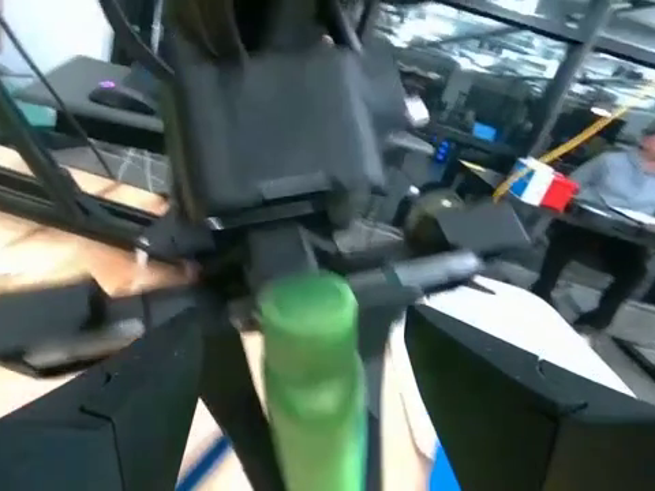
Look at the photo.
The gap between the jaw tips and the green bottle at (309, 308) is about 0.5in.
